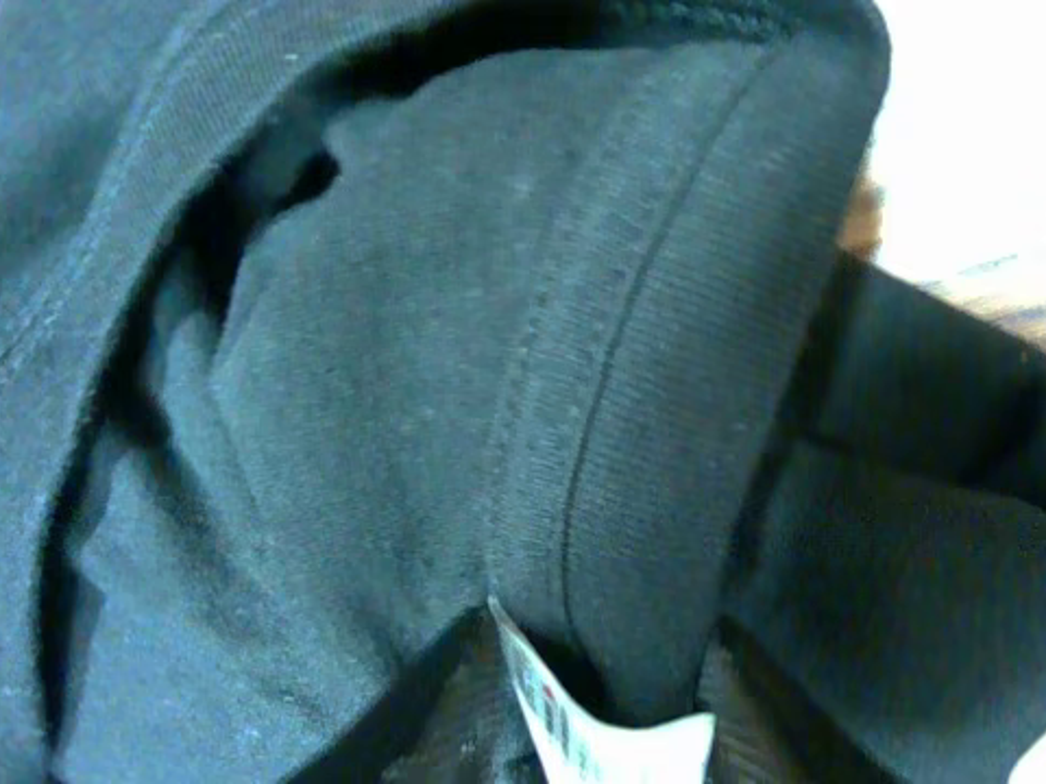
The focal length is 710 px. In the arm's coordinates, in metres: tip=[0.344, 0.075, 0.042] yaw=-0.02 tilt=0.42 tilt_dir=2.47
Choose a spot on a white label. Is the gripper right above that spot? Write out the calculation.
White label: pixel (598, 748)
Spot straight below the gripper: (591, 648)
Error right in the image ~ 0.005 m
Error up in the image ~ -0.004 m
Image right, in the arm's axes = (cos(yaw), sin(yaw)) = (cos(-0.02), sin(-0.02)) = (1.000, -0.020)
Image up, in the arm's axes = (-sin(yaw), cos(yaw)) = (0.020, 1.000)
Move = error right * image right + error up * image up = 0.005 * (1.000, -0.020) + (-0.004) * (0.020, 1.000) = (0.005, -0.004) m
New position = tip + move = (0.344, 0.075) + (0.005, -0.004) = (0.349, 0.071) m
Length of the move = sqrt(0.005**2 + (-0.004)**2) = 0.006 m
Lined up (within 0.02 m)? 0.006 < 0.02, so yes
